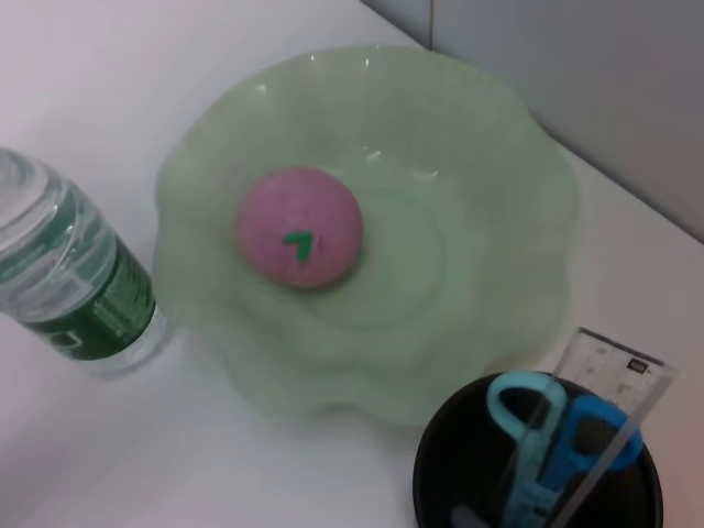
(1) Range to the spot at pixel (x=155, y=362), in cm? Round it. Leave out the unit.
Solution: 36
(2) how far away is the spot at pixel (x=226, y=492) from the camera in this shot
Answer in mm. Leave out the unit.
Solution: 331
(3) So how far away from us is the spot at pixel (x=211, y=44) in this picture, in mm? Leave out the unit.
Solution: 464
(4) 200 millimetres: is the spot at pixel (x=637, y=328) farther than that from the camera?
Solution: yes
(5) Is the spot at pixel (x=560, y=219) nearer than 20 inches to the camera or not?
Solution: yes
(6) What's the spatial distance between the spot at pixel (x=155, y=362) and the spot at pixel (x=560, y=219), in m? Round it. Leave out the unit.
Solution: 0.23
